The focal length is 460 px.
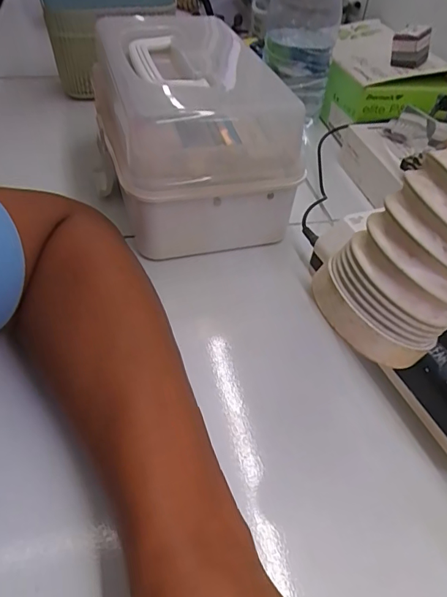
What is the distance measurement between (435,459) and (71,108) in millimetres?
619

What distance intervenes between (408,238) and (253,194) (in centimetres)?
21.1

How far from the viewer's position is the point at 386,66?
0.54m

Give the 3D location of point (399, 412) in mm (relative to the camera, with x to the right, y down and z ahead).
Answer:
(117, 76, 309)

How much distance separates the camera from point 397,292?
0.19 meters

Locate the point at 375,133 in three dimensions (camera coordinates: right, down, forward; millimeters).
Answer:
(172, -187, 526)

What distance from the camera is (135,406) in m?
0.24

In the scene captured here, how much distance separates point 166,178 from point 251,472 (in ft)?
0.72

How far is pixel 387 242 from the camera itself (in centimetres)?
19.0

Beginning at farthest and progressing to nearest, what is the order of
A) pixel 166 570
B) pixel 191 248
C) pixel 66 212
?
pixel 191 248
pixel 66 212
pixel 166 570

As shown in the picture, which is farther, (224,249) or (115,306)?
(224,249)

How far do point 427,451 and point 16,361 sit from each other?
0.26 m

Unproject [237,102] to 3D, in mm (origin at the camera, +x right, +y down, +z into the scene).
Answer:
(11, -155, 368)

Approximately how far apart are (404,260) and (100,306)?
168 mm

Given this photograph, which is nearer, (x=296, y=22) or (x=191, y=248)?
(x=191, y=248)

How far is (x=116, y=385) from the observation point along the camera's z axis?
0.806ft

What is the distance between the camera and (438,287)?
0.18 meters

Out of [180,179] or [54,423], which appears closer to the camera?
[54,423]

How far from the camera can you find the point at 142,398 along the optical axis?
0.794 feet

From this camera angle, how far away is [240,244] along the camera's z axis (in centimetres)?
42.1

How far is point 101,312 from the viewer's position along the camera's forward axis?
0.883 feet

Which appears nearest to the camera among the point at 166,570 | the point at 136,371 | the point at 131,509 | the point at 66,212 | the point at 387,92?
the point at 166,570

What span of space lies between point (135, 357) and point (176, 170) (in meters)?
0.17
